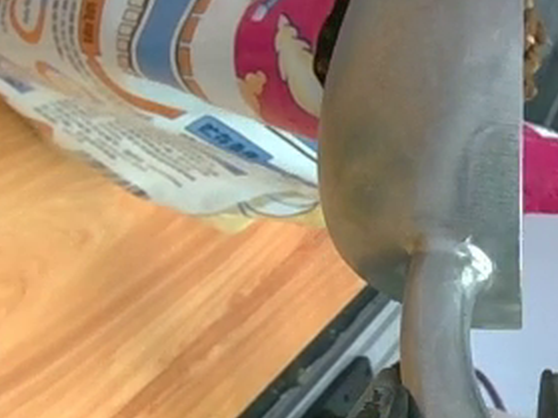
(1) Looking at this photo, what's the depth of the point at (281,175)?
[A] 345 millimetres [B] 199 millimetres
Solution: [A]
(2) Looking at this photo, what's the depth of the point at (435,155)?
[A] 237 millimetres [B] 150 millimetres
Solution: [B]
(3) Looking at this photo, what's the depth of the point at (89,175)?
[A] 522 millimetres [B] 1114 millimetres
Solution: [A]
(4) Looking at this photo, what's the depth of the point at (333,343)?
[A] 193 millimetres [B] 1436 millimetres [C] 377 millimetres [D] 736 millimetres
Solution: [D]
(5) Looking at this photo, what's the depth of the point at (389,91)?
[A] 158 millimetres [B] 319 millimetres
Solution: [A]
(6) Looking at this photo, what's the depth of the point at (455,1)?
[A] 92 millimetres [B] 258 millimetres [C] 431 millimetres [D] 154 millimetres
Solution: [D]
